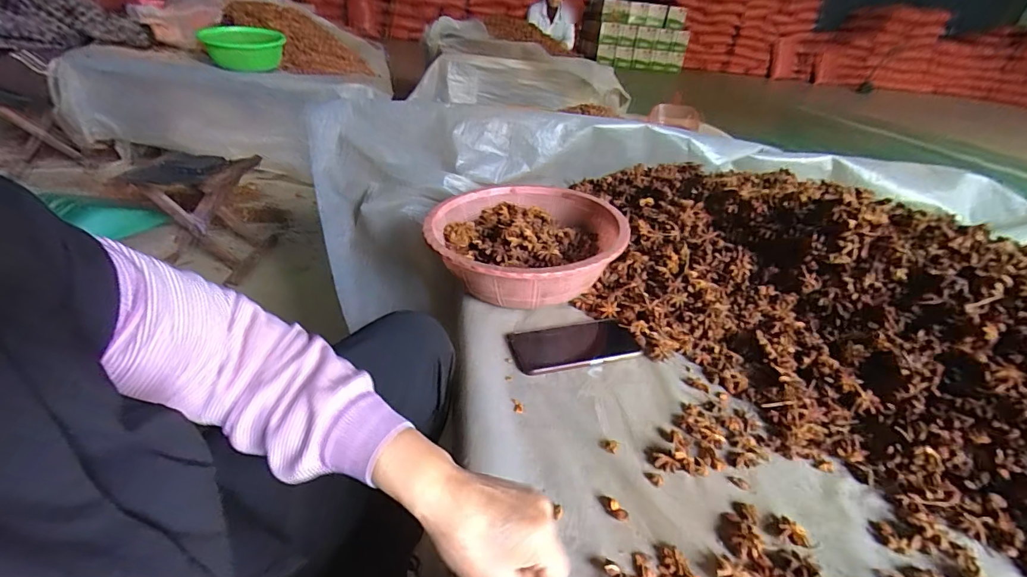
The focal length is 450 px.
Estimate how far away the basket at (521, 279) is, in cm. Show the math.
Edge pixels: (422, 231), (631, 231)
Actual size ≈ 33.3 cm
Size in the image = 631 - 422 = 209 px
Distance from the camera = focal length × actual size / size in the image = 450 × 33.3 / 209 = 71.7 cm
